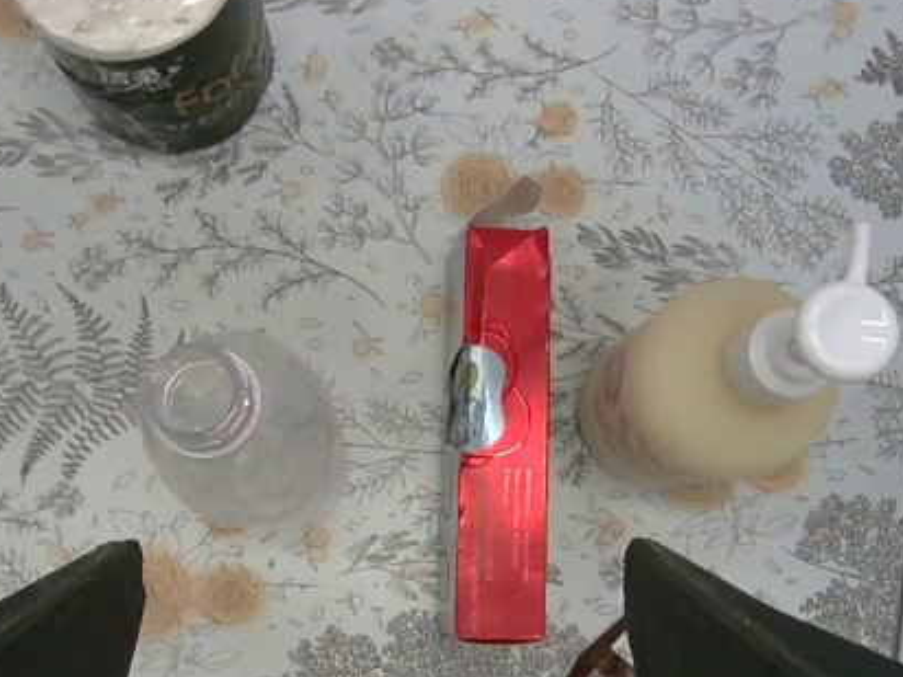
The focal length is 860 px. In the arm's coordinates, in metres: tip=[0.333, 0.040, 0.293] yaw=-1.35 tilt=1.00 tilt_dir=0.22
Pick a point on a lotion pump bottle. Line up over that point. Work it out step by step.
Lotion pump bottle: pixel (739, 375)
Where the gripper would land: (383, 559)
Gap right in the picture ~ 0.121 m
Gap up in the picture ~ 0.062 m
Picture right, in the arm's axes = (cos(yaw), sin(yaw)) = (cos(-1.35), sin(-1.35)) = (0.219, -0.976)
Picture up, in the arm's axes = (-sin(yaw), cos(yaw)) = (0.976, 0.219)
Move = gap right * picture right + gap up * picture up = 0.121 * (0.219, -0.976) + 0.062 * (0.976, 0.219) = (0.087, -0.105) m
Target = tip + move = (0.333, 0.040) + (0.087, -0.105) = (0.420, -0.065) m
Length of the move = sqrt(0.087**2 + (-0.105)**2) = 0.136 m
Lined up to begin with (within 0.02 m)? 0.136 >= 0.02, so no
